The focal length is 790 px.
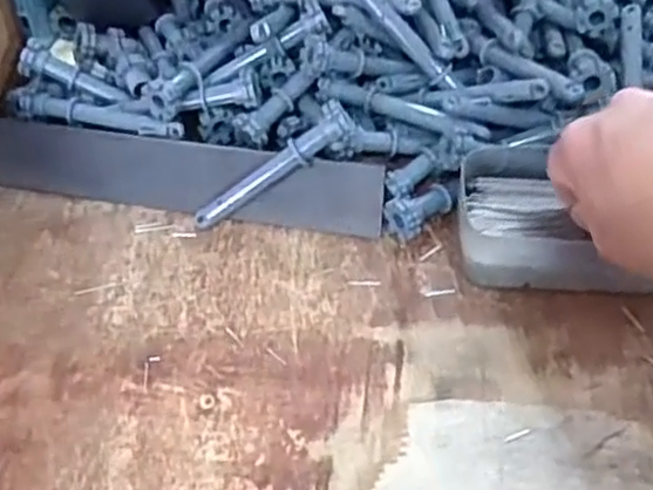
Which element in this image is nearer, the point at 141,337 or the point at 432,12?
the point at 141,337

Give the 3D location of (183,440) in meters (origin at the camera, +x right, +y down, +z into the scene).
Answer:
(-0.061, 0.083, 0.333)

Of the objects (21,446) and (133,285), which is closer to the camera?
(21,446)

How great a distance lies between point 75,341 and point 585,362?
23.3cm

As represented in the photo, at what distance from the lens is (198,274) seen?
0.39m

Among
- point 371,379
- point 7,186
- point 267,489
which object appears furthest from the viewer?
point 7,186

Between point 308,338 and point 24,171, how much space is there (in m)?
0.21

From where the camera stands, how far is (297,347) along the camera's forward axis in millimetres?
363

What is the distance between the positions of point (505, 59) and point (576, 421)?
199 millimetres

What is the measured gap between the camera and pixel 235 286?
38.7 cm

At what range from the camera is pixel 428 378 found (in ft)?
1.15

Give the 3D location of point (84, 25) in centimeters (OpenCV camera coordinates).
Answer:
(-14.3, -13.0, 46.0)

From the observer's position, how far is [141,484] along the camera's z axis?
32.1 cm

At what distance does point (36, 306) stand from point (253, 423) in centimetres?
12.7

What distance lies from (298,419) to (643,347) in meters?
0.16

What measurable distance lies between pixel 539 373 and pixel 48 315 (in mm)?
230

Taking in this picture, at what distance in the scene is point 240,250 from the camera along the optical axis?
402 mm

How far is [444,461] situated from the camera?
32.8 centimetres

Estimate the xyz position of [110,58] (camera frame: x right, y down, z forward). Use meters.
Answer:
(-0.128, -0.111, 0.461)

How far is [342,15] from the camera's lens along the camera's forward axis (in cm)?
43.2

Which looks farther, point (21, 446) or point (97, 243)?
point (97, 243)

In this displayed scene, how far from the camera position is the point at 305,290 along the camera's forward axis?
1.262ft

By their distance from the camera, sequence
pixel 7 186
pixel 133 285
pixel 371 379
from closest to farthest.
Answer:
pixel 371 379 → pixel 133 285 → pixel 7 186
